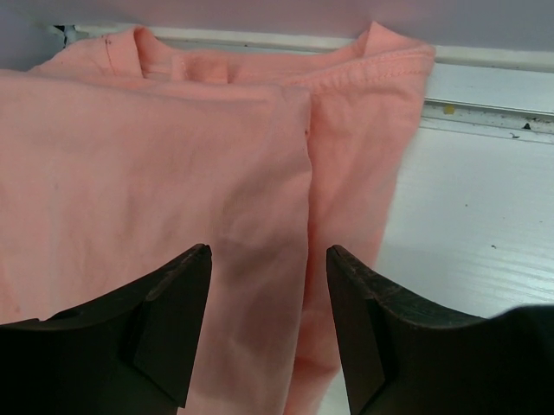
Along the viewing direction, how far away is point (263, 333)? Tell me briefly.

In this image, the depth of point (263, 333) is roughly 15.3 cm.

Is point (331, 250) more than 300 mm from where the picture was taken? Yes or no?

no

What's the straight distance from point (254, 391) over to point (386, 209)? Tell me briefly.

The segment joining point (254, 391) and point (386, 209) has a length of 10.3 cm.

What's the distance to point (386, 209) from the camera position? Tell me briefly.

Point (386, 209) sits 16.3 cm from the camera.

